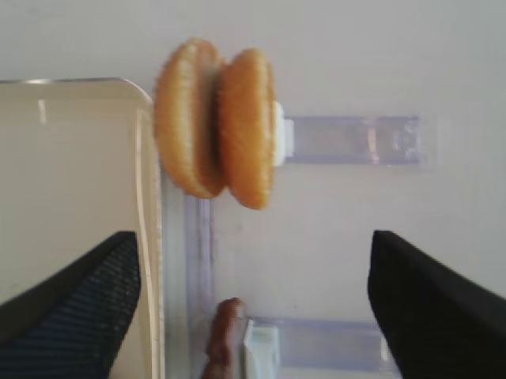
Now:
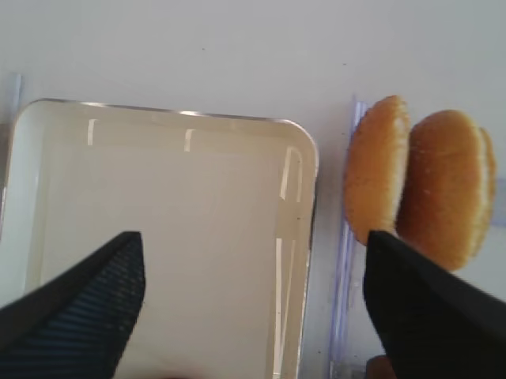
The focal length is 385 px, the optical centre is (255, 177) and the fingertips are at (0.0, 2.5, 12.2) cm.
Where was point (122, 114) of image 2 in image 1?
out of view
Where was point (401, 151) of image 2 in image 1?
[185, 94]
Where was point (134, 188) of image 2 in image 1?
out of view
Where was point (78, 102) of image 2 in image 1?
out of view
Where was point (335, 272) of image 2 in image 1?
[196, 228]
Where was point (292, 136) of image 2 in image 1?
[134, 95]
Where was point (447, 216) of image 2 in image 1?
[239, 153]
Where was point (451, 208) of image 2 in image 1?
[241, 145]
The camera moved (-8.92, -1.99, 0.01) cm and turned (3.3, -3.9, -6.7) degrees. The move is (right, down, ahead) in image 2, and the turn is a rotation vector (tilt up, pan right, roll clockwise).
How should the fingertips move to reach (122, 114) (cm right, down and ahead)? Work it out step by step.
Match in image 1: out of view, so can't triangulate
Depth ≈ 32.1 cm
Right of the camera = (x − centre x) × depth / focal length = (122 − 255) × 32.1 / 385 = -11.1 cm
Down from the camera = (y − centre y) × depth / focal length = (114 − 177) × 32.1 / 385 = -5.3 cm
From the fingertips = (right, down, depth) − fingertips = (-11.1, -5.3, 32.1) − (0.0, 2.5, 12.2) = (-11.1, -7.8, 19.9) cm
If I closed now, would that point be between the fingertips? no
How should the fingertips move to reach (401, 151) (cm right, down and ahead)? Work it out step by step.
Match in image 1: (185, 94)
Lens distortion: small
With the camera's turn undone = (185, 94) rotated by (-3.3, 3.9, 6.7) degrees = (221, 112)
Disparity in x = 221 − 401 = -180 px
Pixels from centre = 221 − 255 = -34 px
Depth = (focal length × move right − pixels from centre × move ahead) / disparity = (385 × (-8.92) − (-34) × 0.01) / (-180) = (-3434.2 − (-0.34)) / (-180) = -3433.86 / (-180) = 19.1 cm
Right of the camera = (x − centre x) × depth / focal length = (401 − 255) × 19.1 / 385 = 7.2 cm
Down from the camera = (y − centre y) × depth / focal length = (151 − 177) × 19.1 / 385 = -1.3 cm
From the fingertips = (right, down, depth) − fingertips = (7.2, -1.3, 19.1) − (0.0, 2.5, 12.2) = (7.2, -3.8, 6.9) cm
If I closed now, would that point be between the fingertips? no
